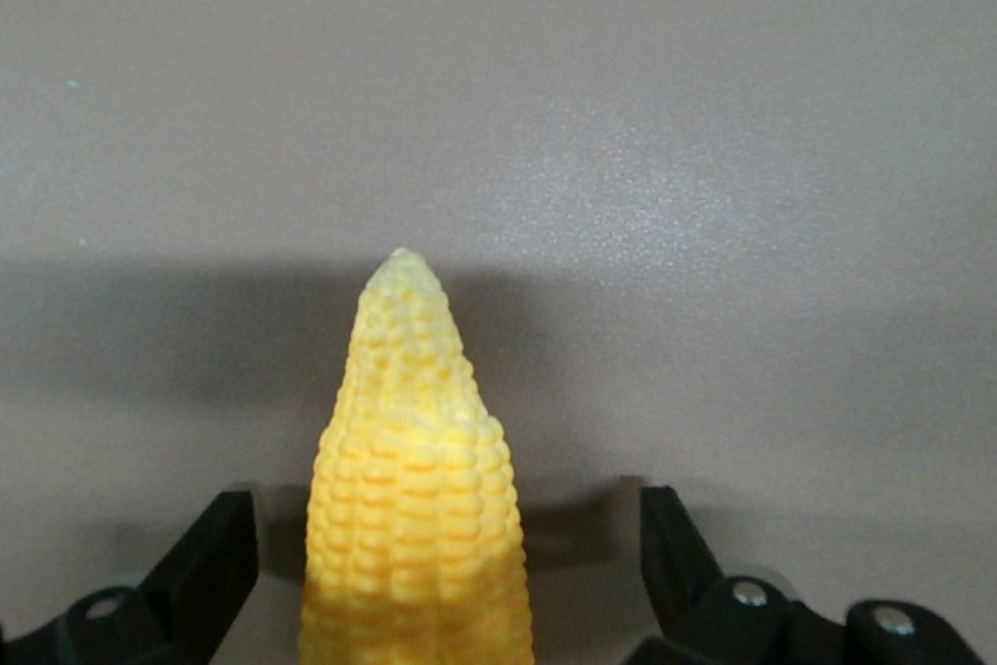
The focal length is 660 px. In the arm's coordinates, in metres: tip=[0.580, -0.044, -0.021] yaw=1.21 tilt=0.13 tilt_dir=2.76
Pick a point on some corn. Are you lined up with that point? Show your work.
Corn: pixel (415, 576)
Going straight down, the gripper lands at: (450, 499)
Offset right in the image: about -0.003 m
Offset up in the image: about 0.003 m
Image right, in the arm's axes = (cos(yaw), sin(yaw)) = (cos(1.21), sin(1.21)) = (0.353, 0.936)
Image up, in the arm's axes = (-sin(yaw), cos(yaw)) = (-0.936, 0.353)
Move = offset right * image right + offset up * image up = -0.003 * (0.353, 0.936) + 0.003 * (-0.936, 0.353) = (-0.004, -0.002) m
New position = tip + move = (0.580, -0.044) + (-0.004, -0.002) = (0.576, -0.046) m
Distance to move = sqrt((-0.004)^2 + (-0.002)^2) = 0.004 m
Lined up (within 0.02 m)? 0.004 < 0.02, so yes
